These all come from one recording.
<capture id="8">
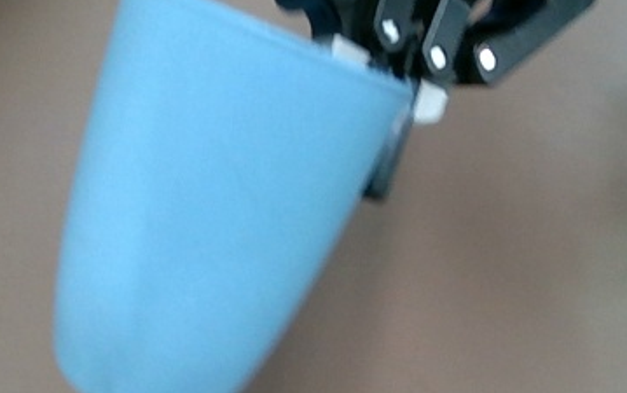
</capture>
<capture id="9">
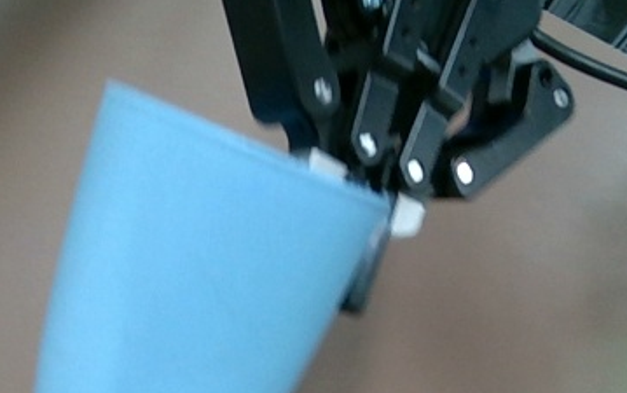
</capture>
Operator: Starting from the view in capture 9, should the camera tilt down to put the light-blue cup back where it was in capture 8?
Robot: Yes
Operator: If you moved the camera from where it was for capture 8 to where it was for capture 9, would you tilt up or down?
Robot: Up
